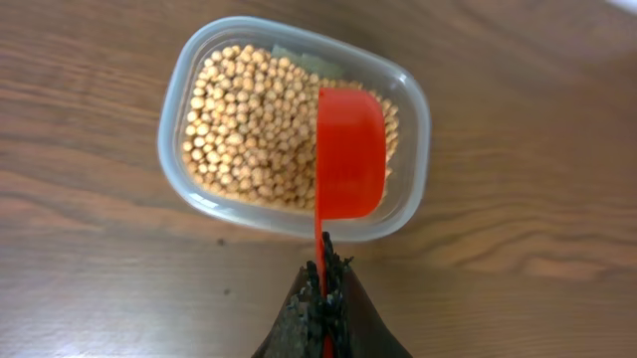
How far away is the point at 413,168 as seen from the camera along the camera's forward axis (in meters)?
0.213

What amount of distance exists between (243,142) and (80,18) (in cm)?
15.8

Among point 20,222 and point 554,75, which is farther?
point 554,75

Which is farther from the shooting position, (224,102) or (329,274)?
(224,102)

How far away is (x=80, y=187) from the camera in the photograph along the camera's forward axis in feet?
0.700

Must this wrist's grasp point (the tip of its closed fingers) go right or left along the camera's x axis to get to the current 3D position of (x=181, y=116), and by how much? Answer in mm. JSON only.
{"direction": "left", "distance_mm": 72}

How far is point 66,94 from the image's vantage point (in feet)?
0.711

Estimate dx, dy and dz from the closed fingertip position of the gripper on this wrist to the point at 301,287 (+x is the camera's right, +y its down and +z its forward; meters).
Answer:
(-0.004, -0.005, -0.009)

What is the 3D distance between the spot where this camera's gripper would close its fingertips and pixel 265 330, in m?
0.169

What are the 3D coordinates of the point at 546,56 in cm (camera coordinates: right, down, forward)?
(26.7, -14.0, 36.8)

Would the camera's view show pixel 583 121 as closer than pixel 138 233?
No

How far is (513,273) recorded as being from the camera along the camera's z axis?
1.037ft

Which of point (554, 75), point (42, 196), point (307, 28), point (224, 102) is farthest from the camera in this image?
point (554, 75)

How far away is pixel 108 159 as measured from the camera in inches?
8.68

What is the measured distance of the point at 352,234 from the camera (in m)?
0.196

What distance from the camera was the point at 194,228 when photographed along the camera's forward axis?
0.763 feet

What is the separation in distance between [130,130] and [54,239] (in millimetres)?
85

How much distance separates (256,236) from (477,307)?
0.712 ft

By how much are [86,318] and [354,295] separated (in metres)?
0.217

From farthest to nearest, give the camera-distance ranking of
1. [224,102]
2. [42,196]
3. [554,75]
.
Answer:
[554,75], [42,196], [224,102]

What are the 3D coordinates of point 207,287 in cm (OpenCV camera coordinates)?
(-7.7, 7.9, 23.1)

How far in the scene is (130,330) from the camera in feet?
0.700

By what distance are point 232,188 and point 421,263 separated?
7.35 inches

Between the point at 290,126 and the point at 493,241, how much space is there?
0.238m

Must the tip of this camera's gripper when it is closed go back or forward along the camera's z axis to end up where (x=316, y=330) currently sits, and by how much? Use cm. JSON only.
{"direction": "back", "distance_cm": 3.0}

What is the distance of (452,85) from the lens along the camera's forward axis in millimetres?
321

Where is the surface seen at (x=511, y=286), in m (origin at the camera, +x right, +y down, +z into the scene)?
(0.192, 0.107, 0.313)
